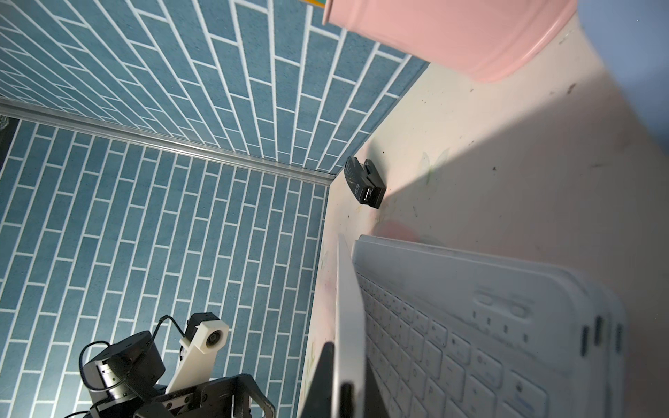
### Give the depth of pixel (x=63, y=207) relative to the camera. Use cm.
Roughly 60.6 centimeters.

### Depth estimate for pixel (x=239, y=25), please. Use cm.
I'd say 27.7 centimeters.

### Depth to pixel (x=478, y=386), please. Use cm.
Pixel (x=478, y=386) sits about 10.0 centimeters away.

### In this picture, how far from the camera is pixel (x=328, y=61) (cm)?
About 30.6 centimeters from the camera.

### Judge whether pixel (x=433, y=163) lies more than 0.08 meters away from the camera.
yes

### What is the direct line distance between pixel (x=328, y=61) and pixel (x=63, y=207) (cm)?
~77.6 centimeters

